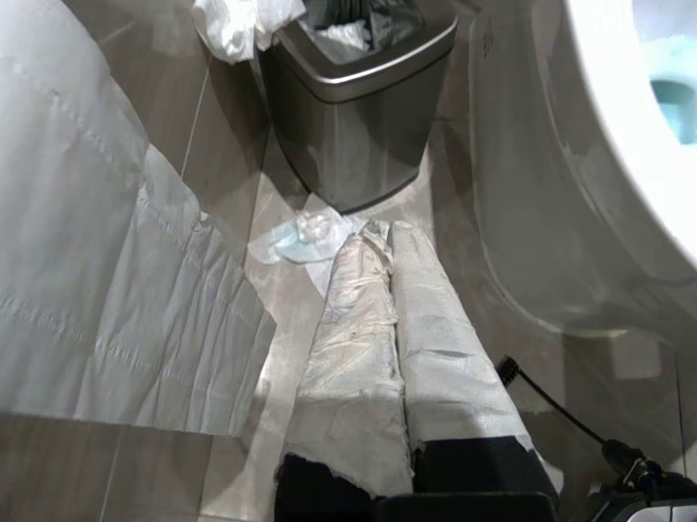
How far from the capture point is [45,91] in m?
0.13

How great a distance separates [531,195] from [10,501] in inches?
21.62

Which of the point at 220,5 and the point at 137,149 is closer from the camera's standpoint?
the point at 137,149

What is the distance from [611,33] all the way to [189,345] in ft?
1.18

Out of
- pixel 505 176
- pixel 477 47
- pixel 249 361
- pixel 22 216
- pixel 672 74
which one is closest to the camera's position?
pixel 22 216

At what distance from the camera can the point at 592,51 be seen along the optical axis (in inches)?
14.45

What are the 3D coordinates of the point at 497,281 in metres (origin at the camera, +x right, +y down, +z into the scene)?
(0.217, 0.030, 0.754)

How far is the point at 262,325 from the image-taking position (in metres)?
0.41

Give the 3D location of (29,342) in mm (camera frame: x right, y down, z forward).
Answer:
(-83, 21, 130)

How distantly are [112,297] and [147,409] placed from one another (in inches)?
2.62

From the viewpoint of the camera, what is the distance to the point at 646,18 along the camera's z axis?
1.708 feet

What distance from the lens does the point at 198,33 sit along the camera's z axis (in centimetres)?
50.3

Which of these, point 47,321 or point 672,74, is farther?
point 672,74

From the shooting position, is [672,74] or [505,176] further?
[505,176]

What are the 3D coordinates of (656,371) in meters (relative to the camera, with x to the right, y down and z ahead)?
(0.423, 0.153, 0.708)

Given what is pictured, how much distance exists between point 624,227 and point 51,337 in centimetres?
34.8

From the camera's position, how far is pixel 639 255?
348 millimetres

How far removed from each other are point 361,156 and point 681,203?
1.295 feet

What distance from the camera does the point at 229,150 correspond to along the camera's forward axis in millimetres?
643

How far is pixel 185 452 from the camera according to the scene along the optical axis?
0.57m

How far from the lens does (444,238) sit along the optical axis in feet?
2.56

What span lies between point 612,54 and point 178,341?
0.35 m

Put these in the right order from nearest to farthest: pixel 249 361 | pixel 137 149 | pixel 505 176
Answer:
pixel 137 149 → pixel 249 361 → pixel 505 176
